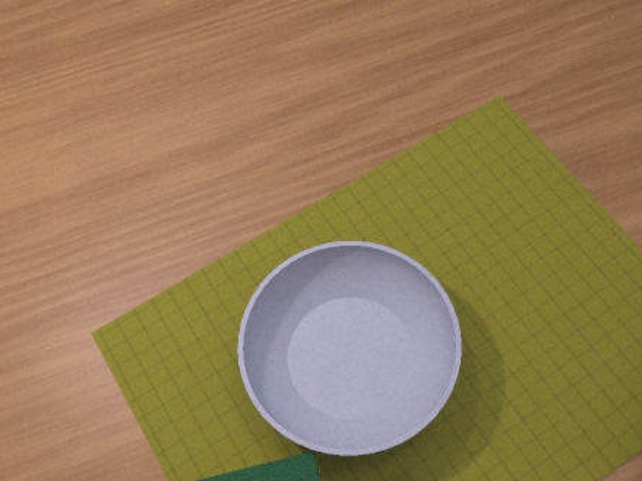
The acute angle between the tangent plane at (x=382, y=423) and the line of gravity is 52 deg.
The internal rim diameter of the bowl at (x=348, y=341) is 5 inches.
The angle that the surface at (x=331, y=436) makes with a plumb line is 44 deg.
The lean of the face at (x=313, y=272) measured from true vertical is 39 deg.
